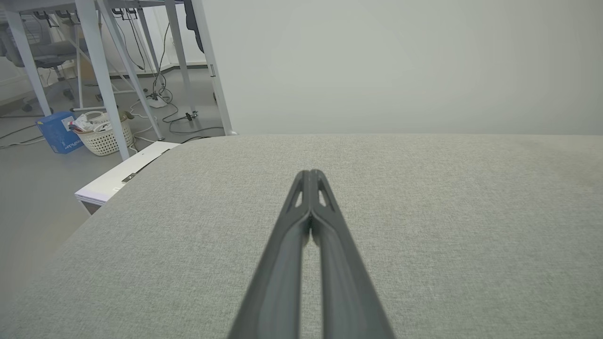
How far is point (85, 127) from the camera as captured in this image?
1.166 metres

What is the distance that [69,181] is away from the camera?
3.533ft

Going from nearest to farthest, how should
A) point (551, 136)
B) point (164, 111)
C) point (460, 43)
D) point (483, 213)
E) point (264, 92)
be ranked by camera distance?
point (483, 213)
point (551, 136)
point (460, 43)
point (264, 92)
point (164, 111)

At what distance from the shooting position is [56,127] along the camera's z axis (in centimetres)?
121.8

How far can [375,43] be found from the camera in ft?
1.847

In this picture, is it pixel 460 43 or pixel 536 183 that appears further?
pixel 460 43

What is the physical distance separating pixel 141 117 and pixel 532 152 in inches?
77.87

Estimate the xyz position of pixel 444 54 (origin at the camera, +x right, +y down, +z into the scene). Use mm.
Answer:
(349, -258, 552)

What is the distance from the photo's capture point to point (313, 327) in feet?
0.601

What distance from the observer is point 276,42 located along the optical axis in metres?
0.596

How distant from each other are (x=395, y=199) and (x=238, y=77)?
566 millimetres

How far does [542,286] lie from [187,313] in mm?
316

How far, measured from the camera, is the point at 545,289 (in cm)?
18.8

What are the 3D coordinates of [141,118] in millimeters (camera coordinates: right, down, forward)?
(-1121, -294, 1583)

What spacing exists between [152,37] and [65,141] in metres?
1.841

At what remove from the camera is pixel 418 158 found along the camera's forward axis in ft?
1.183

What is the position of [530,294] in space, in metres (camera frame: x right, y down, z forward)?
(0.198, 0.117, 0.186)

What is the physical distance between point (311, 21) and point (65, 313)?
0.652 meters

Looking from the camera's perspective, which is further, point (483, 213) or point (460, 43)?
point (460, 43)

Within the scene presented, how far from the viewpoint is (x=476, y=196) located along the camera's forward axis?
0.282 m

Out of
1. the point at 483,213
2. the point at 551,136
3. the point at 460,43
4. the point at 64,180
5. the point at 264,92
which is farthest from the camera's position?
the point at 64,180

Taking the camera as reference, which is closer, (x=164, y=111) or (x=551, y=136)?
(x=551, y=136)

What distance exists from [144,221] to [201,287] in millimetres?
142
